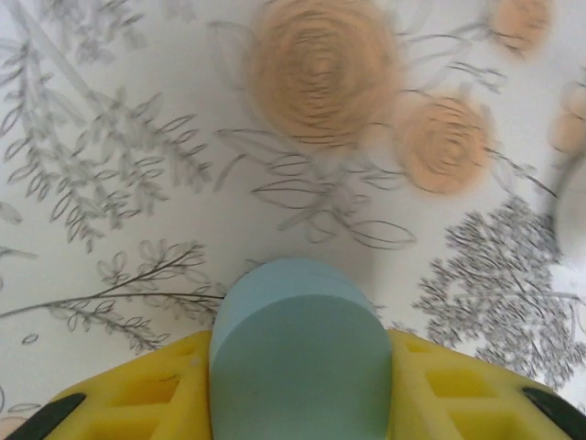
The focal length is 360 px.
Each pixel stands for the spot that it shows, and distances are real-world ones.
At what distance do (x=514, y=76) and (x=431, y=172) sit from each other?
1.41 inches

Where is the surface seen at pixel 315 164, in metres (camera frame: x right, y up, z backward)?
(0.005, 0.015, -0.096)

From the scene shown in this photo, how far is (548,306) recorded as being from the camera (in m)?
0.126

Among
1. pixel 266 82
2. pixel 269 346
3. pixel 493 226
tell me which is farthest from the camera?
pixel 493 226

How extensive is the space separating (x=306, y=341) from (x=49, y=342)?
0.073 m

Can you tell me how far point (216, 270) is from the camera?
0.098m

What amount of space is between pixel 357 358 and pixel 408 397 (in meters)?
0.012

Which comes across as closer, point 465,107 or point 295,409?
point 295,409

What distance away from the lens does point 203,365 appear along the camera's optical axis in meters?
0.072

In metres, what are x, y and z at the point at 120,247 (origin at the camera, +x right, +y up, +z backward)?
(-0.045, -0.007, -0.091)

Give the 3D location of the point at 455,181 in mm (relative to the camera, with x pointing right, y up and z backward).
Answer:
(48, 12, -106)

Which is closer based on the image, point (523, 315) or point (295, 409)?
point (295, 409)

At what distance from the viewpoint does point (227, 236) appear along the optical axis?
3.79 inches

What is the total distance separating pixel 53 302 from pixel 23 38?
0.204 ft

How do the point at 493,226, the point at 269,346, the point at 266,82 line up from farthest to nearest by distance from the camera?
the point at 493,226 > the point at 266,82 > the point at 269,346

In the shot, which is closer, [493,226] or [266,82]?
[266,82]

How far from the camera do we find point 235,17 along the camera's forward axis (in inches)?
3.30

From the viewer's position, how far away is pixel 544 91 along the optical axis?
104 millimetres

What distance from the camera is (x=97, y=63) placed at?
8.0 centimetres

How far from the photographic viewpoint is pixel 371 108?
96mm

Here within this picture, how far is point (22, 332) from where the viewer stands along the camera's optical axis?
92 mm

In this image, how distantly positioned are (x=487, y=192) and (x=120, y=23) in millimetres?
109

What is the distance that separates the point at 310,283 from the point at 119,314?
56mm
